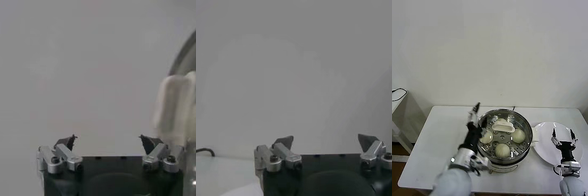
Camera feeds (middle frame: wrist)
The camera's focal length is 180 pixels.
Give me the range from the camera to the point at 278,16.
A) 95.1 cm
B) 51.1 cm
B) 51.1 cm
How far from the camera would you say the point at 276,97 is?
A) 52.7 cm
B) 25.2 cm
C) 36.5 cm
A) 52.7 cm
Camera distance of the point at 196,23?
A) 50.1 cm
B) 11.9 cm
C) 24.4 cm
A) 50.1 cm
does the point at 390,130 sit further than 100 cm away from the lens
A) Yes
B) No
B) No
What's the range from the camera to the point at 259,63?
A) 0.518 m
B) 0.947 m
A) 0.518 m
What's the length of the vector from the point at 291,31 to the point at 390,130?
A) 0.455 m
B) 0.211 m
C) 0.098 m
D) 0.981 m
A) 0.455 m
